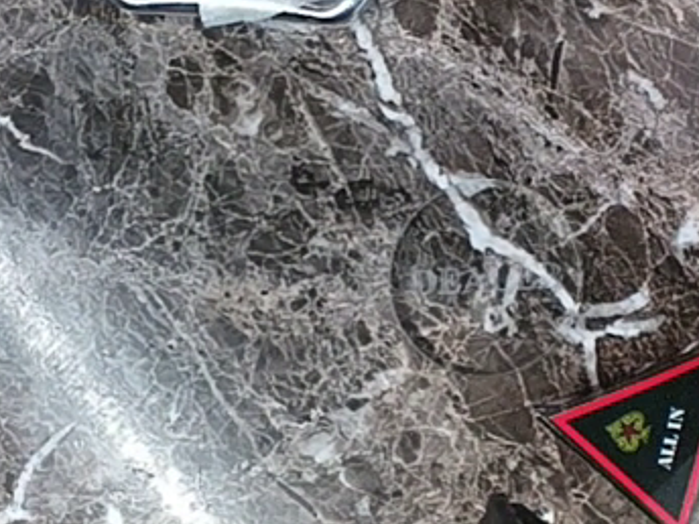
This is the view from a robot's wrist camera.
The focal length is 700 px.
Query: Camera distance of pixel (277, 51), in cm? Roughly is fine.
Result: 23
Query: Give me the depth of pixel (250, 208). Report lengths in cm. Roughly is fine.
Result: 23
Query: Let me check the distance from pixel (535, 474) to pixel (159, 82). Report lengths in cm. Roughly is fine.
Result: 18
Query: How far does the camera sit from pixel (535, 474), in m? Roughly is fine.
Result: 0.21
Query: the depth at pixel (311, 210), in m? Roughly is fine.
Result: 0.22
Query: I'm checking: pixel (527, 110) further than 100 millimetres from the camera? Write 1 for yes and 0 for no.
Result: 1
